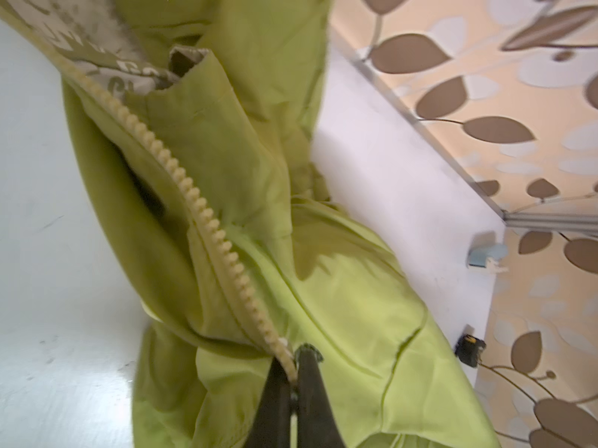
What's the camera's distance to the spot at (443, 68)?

35.6 cm

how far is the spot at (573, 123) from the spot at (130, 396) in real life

65.0 cm

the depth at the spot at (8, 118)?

16.8 cm

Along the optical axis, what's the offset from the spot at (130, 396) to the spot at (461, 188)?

34.2 cm

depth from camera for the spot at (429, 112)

44.5 cm

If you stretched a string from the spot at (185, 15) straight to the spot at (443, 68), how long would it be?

33.7 cm

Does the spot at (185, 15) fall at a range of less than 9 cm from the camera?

no

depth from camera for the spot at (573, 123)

38.0 cm

